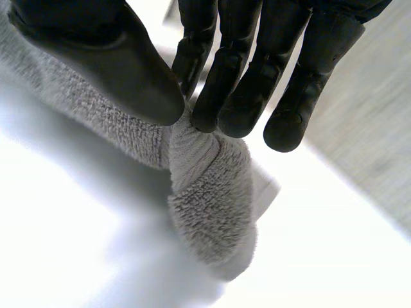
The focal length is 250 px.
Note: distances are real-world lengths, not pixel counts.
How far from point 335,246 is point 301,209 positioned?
65 millimetres

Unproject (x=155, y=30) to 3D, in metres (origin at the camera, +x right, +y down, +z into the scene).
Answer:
(-0.146, -0.372, 0.766)

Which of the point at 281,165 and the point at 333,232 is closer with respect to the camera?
the point at 333,232

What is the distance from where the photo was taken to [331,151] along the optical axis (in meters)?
0.564

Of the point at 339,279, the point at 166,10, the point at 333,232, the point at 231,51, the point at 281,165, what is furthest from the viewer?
the point at 166,10

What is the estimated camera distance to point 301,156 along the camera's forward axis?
54.7cm

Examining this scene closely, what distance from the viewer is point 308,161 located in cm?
54.3

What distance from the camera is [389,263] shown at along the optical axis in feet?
1.236

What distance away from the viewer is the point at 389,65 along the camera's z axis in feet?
1.563

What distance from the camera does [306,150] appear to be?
1.889 feet

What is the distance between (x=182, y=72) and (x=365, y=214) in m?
0.476

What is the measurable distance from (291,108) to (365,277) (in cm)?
33.0

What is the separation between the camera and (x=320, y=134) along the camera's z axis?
57.7 centimetres

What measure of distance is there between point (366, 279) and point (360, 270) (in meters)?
0.012

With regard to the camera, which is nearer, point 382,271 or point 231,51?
point 231,51

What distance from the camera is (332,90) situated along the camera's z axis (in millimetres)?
549

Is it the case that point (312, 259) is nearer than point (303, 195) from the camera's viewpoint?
Yes

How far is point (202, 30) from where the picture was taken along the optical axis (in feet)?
0.452

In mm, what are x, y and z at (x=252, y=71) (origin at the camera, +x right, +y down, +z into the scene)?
(23, -37, 118)

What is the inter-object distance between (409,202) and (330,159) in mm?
161

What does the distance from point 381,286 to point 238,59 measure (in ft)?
1.193

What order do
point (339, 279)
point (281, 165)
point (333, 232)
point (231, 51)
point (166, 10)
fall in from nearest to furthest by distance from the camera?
1. point (231, 51)
2. point (339, 279)
3. point (333, 232)
4. point (281, 165)
5. point (166, 10)

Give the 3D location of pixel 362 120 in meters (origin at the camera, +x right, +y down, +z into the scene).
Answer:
(0.327, -0.065, 0.517)
